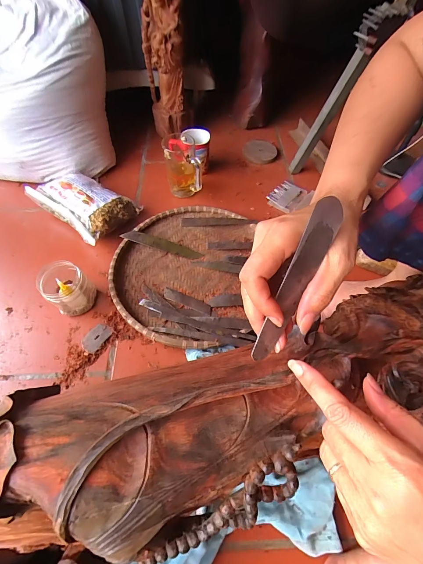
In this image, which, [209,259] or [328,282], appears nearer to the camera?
[328,282]

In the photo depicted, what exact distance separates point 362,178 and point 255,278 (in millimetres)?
139

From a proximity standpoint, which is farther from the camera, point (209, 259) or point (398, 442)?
point (209, 259)

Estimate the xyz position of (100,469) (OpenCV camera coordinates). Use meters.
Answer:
(-0.077, 0.131, 0.194)

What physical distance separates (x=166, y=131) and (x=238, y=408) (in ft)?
2.662

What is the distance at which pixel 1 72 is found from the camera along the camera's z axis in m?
0.632

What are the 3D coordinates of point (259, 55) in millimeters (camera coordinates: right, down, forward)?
(129, -614, 753)

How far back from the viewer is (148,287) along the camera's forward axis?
0.556 metres

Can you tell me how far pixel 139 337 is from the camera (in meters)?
0.503

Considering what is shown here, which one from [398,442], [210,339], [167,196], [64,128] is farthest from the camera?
[167,196]

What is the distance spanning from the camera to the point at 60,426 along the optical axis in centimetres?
20.8

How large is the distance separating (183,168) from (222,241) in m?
0.234

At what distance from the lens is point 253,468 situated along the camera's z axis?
211 millimetres

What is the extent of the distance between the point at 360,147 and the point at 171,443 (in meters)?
0.296

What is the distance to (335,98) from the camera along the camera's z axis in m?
0.609

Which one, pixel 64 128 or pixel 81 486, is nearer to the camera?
pixel 81 486

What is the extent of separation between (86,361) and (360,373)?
0.417 metres

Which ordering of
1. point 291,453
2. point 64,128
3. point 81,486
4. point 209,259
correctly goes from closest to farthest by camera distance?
point 81,486 → point 291,453 → point 209,259 → point 64,128

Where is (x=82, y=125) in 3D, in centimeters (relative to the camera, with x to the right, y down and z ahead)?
(-31.3, -38.1, 67.6)

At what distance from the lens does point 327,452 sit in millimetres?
193

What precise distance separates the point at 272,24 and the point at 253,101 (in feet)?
0.571

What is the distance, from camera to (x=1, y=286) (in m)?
0.567

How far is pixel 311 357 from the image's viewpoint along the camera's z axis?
0.243m
